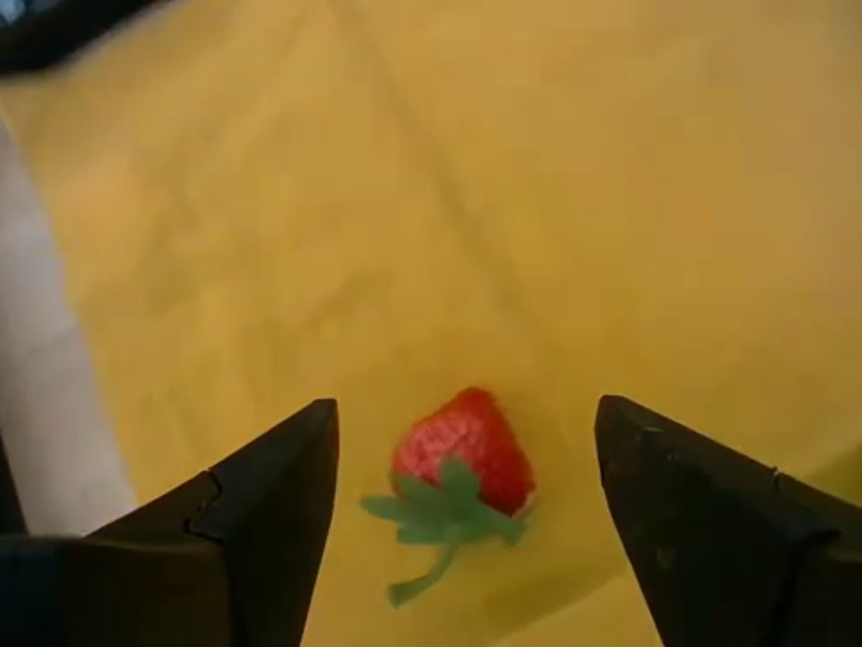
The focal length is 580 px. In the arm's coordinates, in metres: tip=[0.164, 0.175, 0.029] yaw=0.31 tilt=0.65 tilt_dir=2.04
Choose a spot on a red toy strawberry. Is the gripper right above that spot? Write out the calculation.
Red toy strawberry: at (462, 469)
Where the gripper would land: (461, 446)
Gap right in the image: about 0.000 m
Gap up in the image: about -0.006 m
Image right, in the arm's axes = (cos(yaw), sin(yaw)) = (cos(0.31), sin(0.31)) = (0.952, 0.305)
Image up, in the arm's axes = (-sin(yaw), cos(yaw)) = (-0.305, 0.952)
Move = gap right * image right + gap up * image up = 0.000 * (0.952, 0.305) + (-0.006) * (-0.305, 0.952) = (0.002, -0.006) m
New position = tip + move = (0.164, 0.175) + (0.002, -0.006) = (0.166, 0.169) m
Length of the move = sqrt(0.002^2 + (-0.006)^2) = 0.006 m
Lined up (within 0.02 m)? 0.006 < 0.02, so yes
